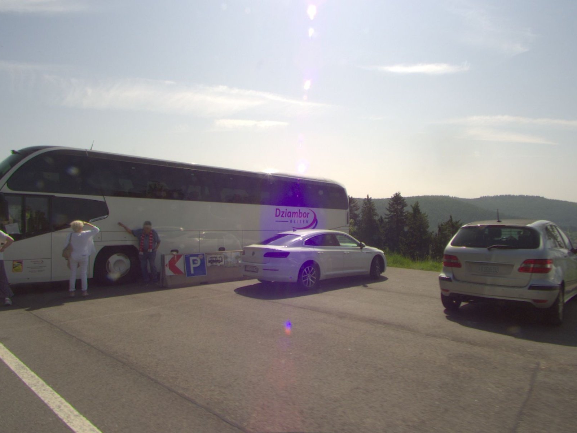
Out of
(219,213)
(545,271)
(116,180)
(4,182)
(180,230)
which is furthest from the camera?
(219,213)

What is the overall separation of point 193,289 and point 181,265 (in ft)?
2.68

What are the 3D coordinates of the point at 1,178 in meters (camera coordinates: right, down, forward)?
(-6.14, -0.79, 7.64)

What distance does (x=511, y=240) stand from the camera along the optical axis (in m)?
5.91

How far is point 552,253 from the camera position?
16.9 ft

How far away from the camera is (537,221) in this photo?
6.03 metres

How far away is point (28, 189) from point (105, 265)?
2.38 metres

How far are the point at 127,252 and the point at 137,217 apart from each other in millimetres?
928

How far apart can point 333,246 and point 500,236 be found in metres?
3.82

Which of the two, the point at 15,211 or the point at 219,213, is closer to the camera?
the point at 15,211

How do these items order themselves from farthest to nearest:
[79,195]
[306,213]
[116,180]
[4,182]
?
[306,213], [116,180], [79,195], [4,182]

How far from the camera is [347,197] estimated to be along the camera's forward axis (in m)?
15.8

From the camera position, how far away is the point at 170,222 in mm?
10193

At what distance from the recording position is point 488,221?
21.3 ft

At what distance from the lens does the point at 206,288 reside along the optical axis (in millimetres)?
8783

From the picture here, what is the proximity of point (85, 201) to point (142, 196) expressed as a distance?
1390 millimetres

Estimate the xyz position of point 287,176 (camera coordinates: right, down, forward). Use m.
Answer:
(-0.05, -1.49, 13.68)

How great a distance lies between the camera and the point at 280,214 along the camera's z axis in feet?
43.0

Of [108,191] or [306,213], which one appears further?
[306,213]

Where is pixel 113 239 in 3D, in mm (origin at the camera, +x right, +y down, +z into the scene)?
(-4506, 581, 9168)

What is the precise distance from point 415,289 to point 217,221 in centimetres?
621

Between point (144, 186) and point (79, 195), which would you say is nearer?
point (79, 195)

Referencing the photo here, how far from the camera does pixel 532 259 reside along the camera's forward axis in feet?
17.2
